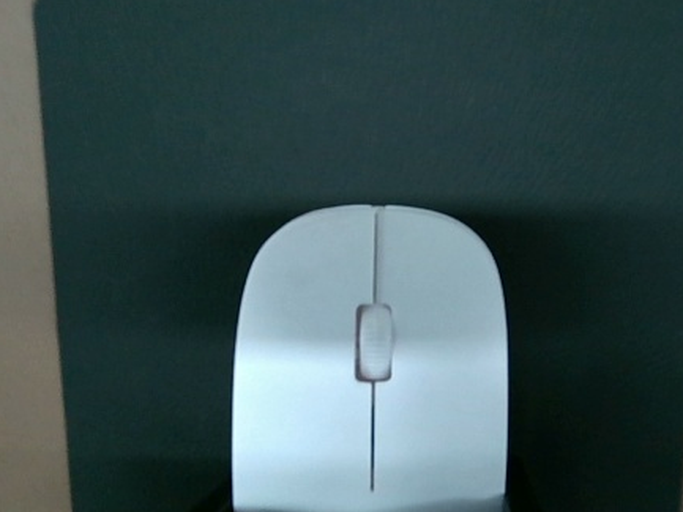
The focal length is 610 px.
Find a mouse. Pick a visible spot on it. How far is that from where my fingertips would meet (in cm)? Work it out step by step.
Where the fingertips would meet: pixel (376, 485), depth ≈ 16.4 cm
Mouse: pixel (369, 393), depth ≈ 12.2 cm
Forward = object depth - fingertip depth = 12.2 - 16.4 = -4.2 cm
Right of the fingertips ≈ 0.1 cm
Down from the fingertips ≈ -3.5 cm
Distance = √(forward² + right² + down²) = √((-4.2)² + 0.1² + (-3.5)²) = 5.5 cm
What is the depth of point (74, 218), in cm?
15.0
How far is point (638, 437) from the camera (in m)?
0.160
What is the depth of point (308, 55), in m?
0.144
